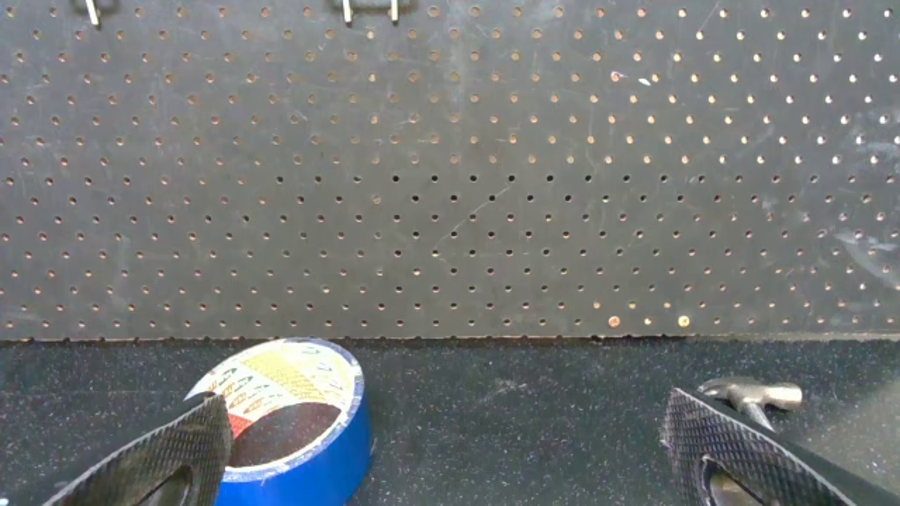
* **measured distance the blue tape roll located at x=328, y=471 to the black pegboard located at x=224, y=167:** 8.1 inches
